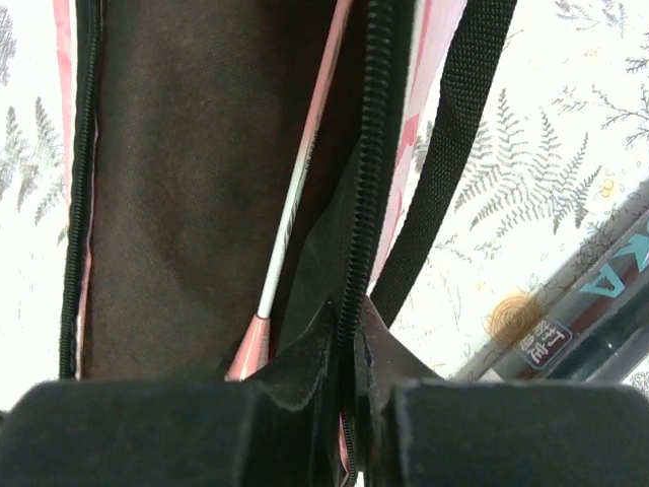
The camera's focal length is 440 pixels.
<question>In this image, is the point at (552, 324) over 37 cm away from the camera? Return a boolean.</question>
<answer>false</answer>
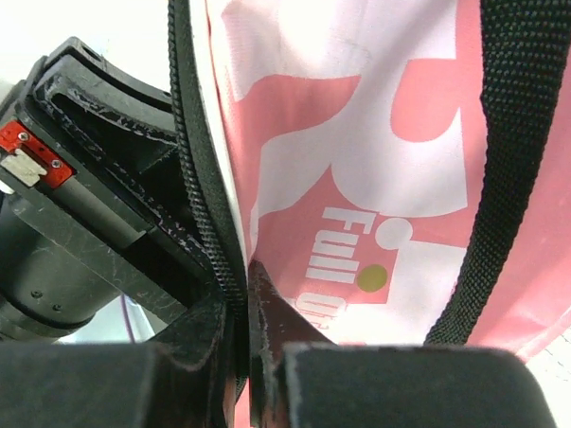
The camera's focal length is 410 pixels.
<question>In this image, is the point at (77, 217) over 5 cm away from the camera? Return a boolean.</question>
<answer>true</answer>
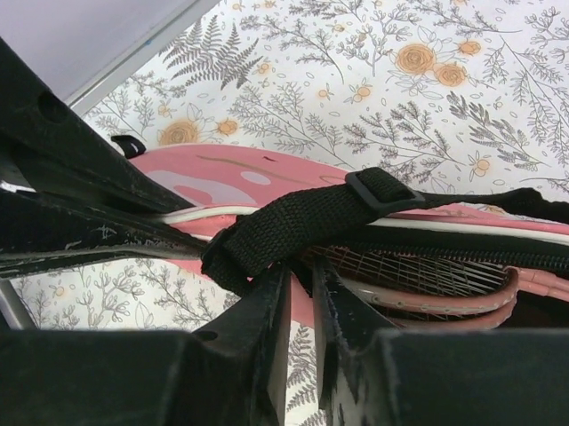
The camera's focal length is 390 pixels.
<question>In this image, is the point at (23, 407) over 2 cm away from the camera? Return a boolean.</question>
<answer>true</answer>
